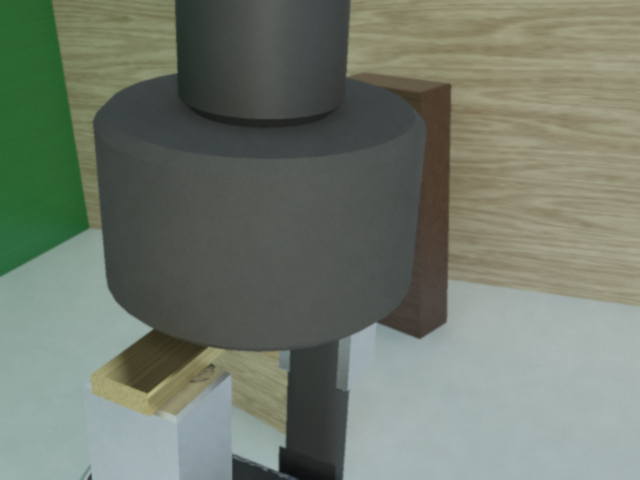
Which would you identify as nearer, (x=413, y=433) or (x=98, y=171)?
(x=98, y=171)

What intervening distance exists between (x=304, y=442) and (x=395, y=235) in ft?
0.40

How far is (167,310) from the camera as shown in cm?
18.3

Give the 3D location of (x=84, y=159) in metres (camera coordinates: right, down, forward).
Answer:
(-0.941, -0.322, 3.226)

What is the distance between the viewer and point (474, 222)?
2632mm

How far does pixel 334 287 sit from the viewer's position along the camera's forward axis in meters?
0.18

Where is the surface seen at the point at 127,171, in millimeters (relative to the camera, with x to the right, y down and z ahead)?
(-42, -15, 175)

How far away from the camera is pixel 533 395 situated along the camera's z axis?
2087 millimetres

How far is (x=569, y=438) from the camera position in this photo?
6.285 ft

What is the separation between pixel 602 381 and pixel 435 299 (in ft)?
1.69

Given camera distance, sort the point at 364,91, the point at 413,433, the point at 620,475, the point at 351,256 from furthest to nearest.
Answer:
the point at 413,433 > the point at 620,475 > the point at 364,91 > the point at 351,256

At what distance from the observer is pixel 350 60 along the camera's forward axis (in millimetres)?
2603

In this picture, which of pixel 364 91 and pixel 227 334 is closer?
pixel 227 334

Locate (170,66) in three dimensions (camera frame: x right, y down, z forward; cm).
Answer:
(-53.6, -62.3, 289.5)

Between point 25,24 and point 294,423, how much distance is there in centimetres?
294.1

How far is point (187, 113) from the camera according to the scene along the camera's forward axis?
19.1 centimetres

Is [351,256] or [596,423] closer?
[351,256]

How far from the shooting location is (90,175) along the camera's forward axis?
3244mm

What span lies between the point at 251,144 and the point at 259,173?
0.01 meters

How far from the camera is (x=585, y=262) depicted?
2.53 meters

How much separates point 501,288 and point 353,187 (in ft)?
8.43

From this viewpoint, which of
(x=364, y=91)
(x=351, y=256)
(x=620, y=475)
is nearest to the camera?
(x=351, y=256)

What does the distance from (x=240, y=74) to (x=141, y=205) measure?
36mm
